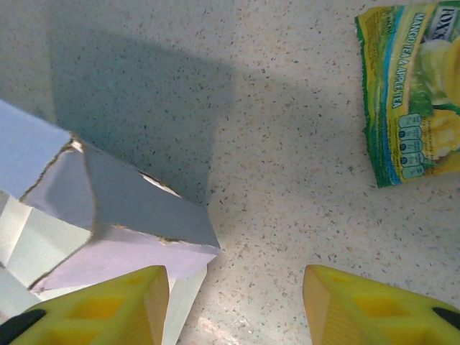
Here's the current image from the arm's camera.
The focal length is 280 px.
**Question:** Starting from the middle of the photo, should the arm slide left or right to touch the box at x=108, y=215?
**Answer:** left

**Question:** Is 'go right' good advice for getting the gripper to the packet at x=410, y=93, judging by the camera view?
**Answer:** yes

